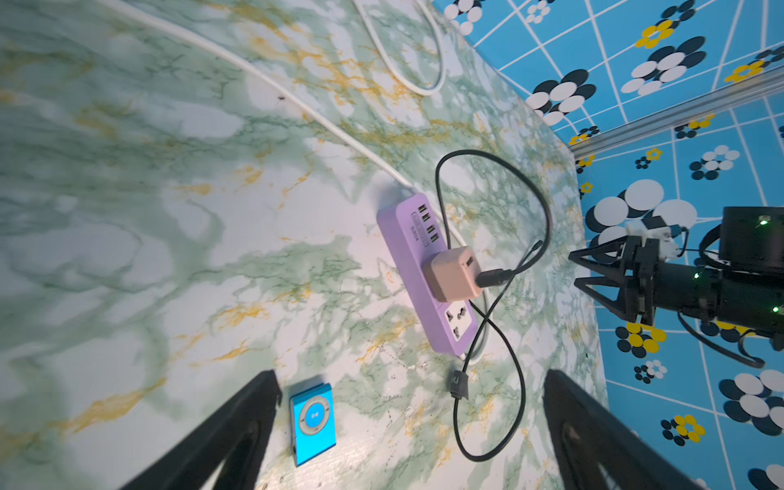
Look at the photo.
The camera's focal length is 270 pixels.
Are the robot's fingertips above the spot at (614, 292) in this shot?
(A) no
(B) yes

(A)

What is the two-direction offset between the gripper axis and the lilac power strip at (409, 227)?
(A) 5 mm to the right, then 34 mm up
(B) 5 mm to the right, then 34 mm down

(B)

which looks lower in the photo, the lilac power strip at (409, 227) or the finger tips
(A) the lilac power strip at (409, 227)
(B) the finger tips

(B)

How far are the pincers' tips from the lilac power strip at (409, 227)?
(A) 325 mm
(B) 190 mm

(B)

